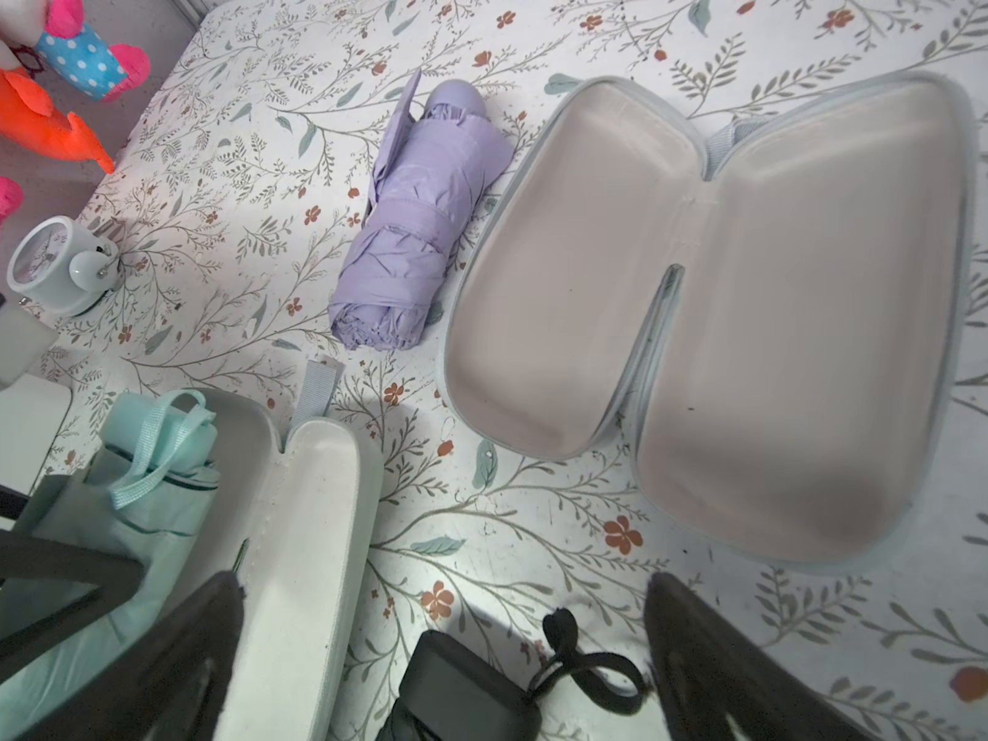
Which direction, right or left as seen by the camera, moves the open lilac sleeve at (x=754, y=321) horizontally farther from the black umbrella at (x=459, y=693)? right
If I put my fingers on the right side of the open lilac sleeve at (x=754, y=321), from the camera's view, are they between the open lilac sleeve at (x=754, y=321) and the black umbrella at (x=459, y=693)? no
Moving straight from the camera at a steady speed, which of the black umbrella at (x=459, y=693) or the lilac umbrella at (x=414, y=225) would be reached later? the lilac umbrella
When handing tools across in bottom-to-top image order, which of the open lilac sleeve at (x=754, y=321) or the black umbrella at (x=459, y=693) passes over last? the open lilac sleeve
